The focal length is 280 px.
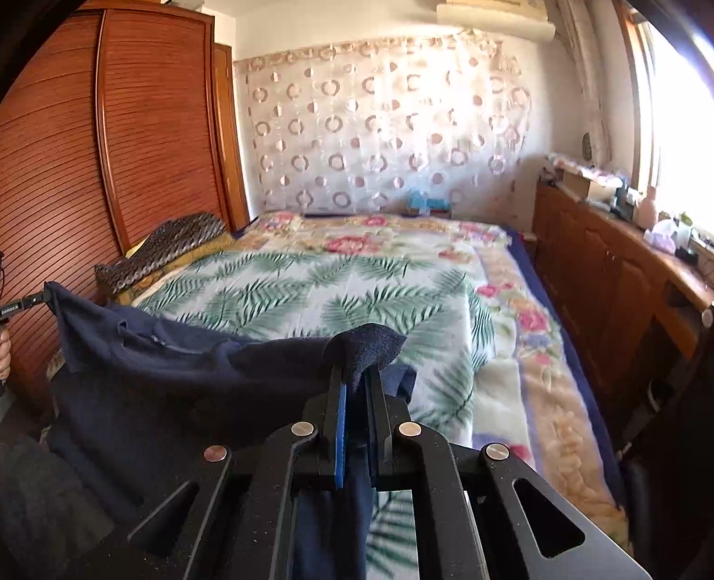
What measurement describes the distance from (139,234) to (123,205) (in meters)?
0.143

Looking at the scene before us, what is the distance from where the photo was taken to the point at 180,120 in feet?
3.065

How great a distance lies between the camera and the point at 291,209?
2210 millimetres

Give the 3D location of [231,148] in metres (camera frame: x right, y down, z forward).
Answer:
(-0.978, -1.130, 1.895)

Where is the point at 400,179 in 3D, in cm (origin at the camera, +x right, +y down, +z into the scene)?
(31.0, -79.0, 192.0)

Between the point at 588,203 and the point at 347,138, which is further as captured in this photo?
the point at 347,138

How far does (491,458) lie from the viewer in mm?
60

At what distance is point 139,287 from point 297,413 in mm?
442

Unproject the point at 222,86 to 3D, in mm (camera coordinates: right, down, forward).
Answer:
(-993, -1542, 1552)

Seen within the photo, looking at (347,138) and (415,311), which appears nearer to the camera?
(415,311)

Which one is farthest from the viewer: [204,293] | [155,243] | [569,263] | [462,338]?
[569,263]

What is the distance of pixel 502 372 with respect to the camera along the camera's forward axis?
496 millimetres

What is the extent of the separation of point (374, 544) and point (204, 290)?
0.367m

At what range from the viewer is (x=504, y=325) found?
63.9 cm

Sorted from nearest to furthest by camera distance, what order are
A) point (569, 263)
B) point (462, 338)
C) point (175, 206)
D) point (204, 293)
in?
1. point (462, 338)
2. point (204, 293)
3. point (175, 206)
4. point (569, 263)

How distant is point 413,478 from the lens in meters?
0.062

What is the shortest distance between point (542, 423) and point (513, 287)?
52.8 cm

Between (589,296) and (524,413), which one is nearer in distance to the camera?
(524,413)

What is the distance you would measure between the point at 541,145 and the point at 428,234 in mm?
1237

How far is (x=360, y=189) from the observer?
6.615 ft

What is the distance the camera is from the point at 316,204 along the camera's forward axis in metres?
2.146

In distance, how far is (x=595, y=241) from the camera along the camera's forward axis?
1000 mm

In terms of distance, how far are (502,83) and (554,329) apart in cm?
174.2
